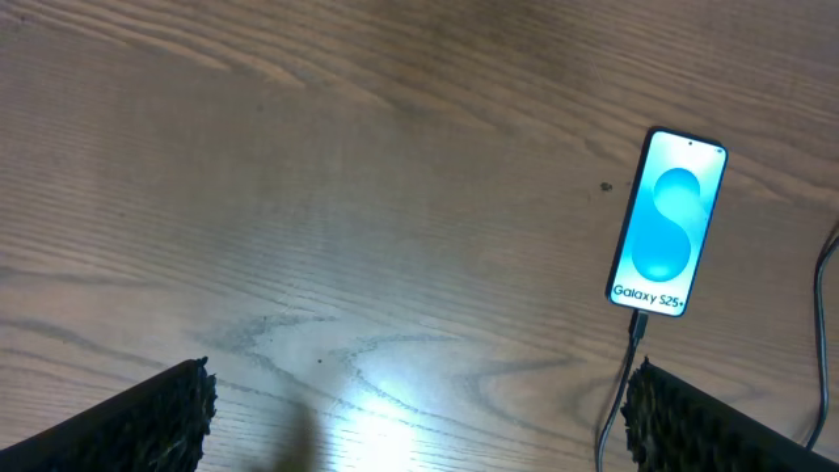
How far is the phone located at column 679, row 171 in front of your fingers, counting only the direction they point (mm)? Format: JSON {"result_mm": 290}
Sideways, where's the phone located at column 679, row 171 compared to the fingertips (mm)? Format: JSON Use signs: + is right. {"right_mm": 226}
